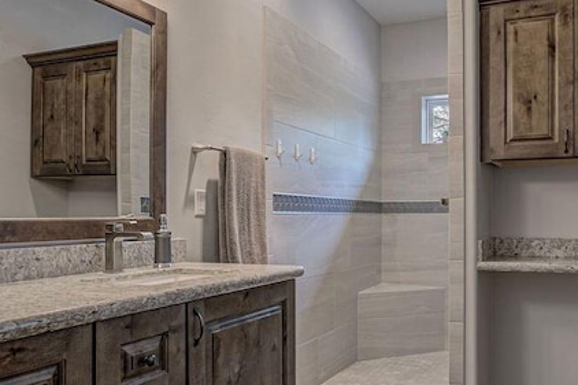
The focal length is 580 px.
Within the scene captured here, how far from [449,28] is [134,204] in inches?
66.8

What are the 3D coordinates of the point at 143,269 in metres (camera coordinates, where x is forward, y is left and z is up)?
(2.33, 0.56, -0.30)

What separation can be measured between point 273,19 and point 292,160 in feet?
2.77

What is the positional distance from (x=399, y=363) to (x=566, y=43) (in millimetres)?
2632

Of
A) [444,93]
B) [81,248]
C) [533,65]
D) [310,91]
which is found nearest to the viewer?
[81,248]

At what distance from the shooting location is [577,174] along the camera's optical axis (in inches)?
118

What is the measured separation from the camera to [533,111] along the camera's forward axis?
2780 mm

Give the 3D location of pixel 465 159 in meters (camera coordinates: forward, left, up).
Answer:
(2.76, -0.85, 0.16)

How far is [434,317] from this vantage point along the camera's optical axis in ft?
15.3

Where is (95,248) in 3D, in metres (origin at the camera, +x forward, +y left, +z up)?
(2.19, 0.70, -0.20)

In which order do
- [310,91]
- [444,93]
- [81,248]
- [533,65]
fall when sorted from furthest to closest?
1. [444,93]
2. [310,91]
3. [533,65]
4. [81,248]

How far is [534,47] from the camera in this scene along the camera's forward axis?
278 centimetres

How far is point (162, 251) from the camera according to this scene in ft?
7.76

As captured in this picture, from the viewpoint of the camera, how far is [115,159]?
2309 mm

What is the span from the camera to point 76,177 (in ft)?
7.05

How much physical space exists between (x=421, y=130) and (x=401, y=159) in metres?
0.30

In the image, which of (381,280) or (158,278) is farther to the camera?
(381,280)

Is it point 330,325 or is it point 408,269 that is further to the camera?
point 408,269

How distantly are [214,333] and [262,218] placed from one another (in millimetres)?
1226

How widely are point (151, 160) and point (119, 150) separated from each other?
18cm

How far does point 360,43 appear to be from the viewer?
4.72m

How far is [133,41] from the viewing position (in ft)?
7.87

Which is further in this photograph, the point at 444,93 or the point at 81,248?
the point at 444,93
